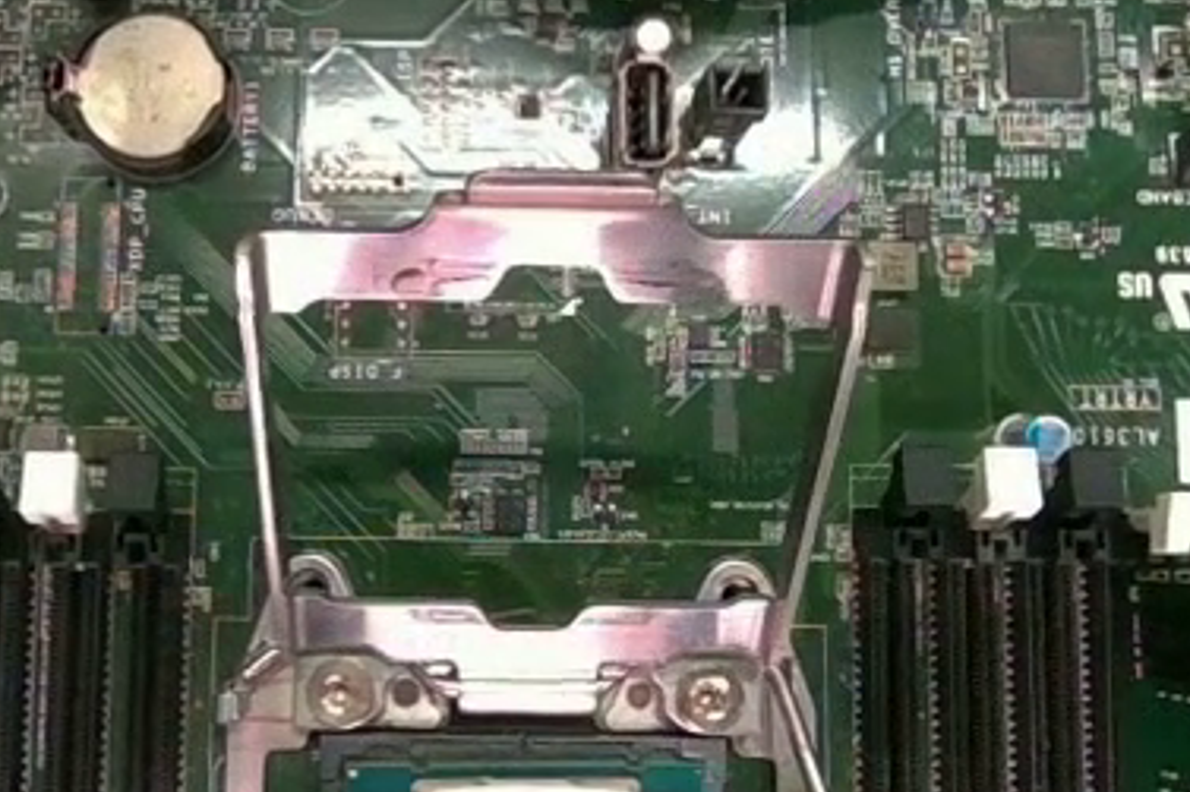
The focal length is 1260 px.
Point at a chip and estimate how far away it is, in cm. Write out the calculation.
Pixel: (1040, 52)
Opposite edges: (1005, 59), (1084, 59)
Apparent size = 1084 - 1005 = 79 px
Actual size ≈ 1.1 cm
Distance = focal length · actual size / apparent size = 1260 · 1.1 / 79 = 17.5 cm
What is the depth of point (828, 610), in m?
0.163
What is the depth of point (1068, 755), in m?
0.158
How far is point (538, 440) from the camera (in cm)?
16.6
